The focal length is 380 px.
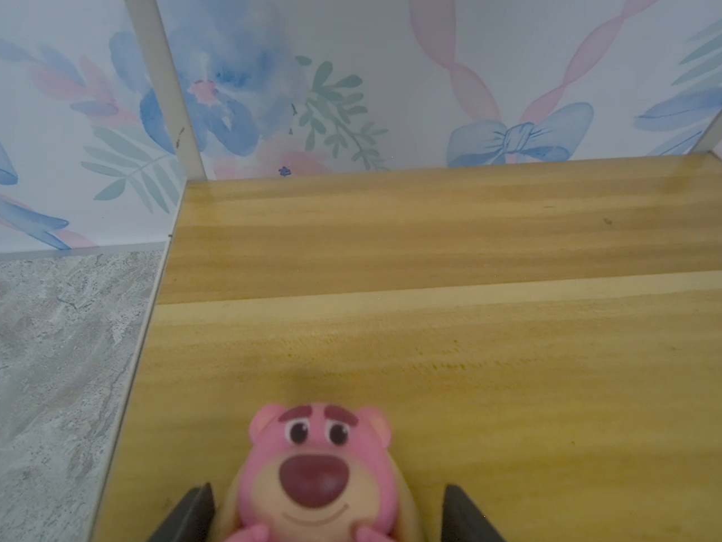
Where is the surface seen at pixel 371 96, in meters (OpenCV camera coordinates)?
(0.007, -0.147, 0.350)

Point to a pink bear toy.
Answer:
(314,486)

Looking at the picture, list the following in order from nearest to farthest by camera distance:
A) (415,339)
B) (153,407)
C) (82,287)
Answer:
(153,407) < (415,339) < (82,287)

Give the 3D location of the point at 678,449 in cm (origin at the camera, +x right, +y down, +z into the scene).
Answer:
(9.7, 5.2, 12.3)

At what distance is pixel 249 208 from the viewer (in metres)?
0.18

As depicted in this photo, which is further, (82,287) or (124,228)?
(124,228)

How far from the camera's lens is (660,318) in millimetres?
155

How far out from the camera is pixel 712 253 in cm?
17.8

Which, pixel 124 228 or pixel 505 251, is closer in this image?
pixel 505 251

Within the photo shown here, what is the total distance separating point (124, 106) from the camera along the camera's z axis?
314mm

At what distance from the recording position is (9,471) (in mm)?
241

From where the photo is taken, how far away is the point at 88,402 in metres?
0.28

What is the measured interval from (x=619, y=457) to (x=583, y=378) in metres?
0.02

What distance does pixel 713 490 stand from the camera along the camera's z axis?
11.7cm

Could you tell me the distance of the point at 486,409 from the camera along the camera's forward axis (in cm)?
12.7

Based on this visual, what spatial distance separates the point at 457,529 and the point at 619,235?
0.15 meters

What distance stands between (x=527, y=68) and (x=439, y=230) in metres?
0.26

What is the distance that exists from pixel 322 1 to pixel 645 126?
0.35m
